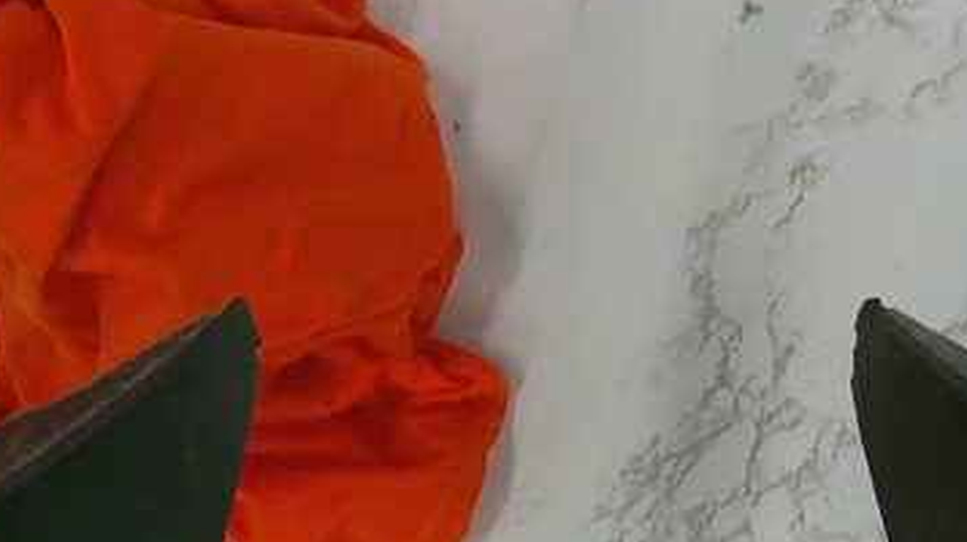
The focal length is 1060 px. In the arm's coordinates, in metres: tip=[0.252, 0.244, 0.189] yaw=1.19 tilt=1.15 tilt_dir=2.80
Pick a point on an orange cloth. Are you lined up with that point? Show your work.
Orange cloth: pixel (66, 33)
Where the gripper would land if lowered vertically: (608, 421)
Error right in the picture ~ -0.108 m
Error up in the picture ~ 0.072 m
Picture right, in the arm's axes = (cos(yaw), sin(yaw)) = (cos(1.19), sin(1.19)) = (0.372, 0.928)
Picture up, in the arm's axes = (-sin(yaw), cos(yaw)) = (-0.928, 0.372)
Move = error right * picture right + error up * picture up = -0.108 * (0.372, 0.928) + 0.072 * (-0.928, 0.372) = (-0.107, -0.073) m
Target = tip + move = (0.252, 0.244) + (-0.107, -0.073) = (0.145, 0.171) m
Distance to move = sqrt((-0.107)**2 + (-0.073)**2) = 0.130 m
Lined up (within 0.02 m)? 0.130 >= 0.02, so no
